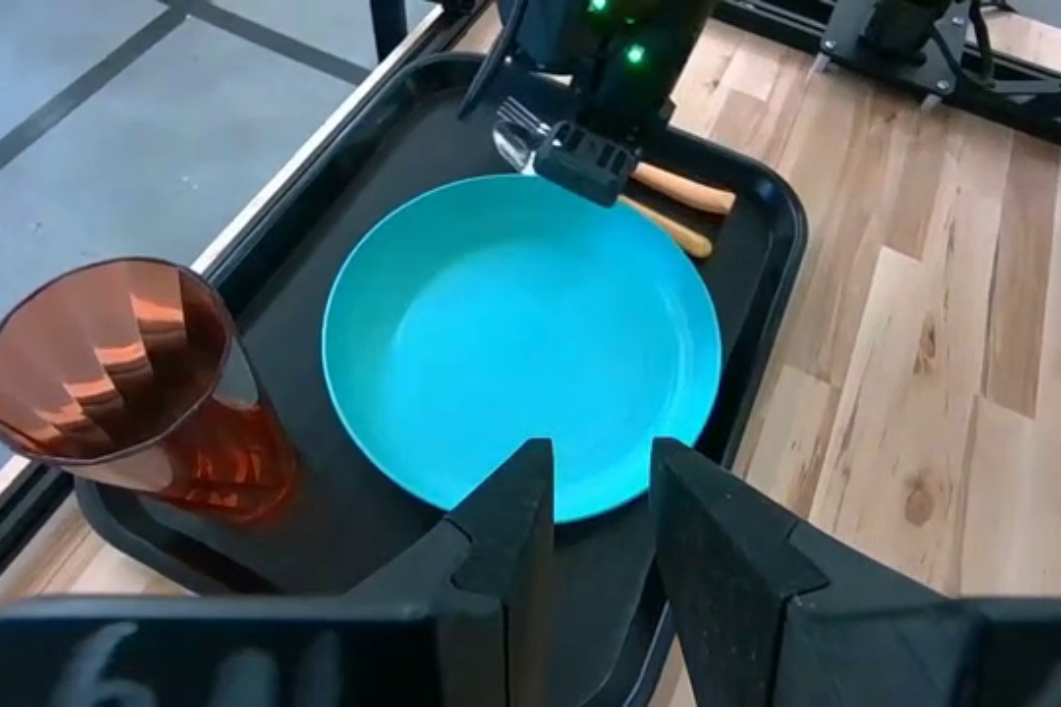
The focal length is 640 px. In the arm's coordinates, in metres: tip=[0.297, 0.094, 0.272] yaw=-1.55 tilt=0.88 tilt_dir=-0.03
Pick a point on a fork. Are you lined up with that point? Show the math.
Fork: at (700, 197)
Going straight down, the gripper lands at: (538, 650)
Offset right in the picture ≈ 0.123 m
Offset up in the picture ≈ 0.328 m
Picture right, in the arm's axes = (cos(yaw), sin(yaw)) = (cos(-1.55), sin(-1.55)) = (0.021, -1.000)
Picture up, in the arm's axes = (-sin(yaw), cos(yaw)) = (1.000, 0.021)
Move = offset right × picture right + offset up × picture up = 0.123 × (0.021, -1.000) + 0.328 × (1.000, 0.021) = (0.331, -0.116) m
New position = tip + move = (0.297, 0.094) + (0.331, -0.116) = (0.628, -0.022) m
Distance to move = √(0.331² + (-0.116)²) = 0.351 m
Lined up (within 0.02 m)? 0.351 ≥ 0.02, so no
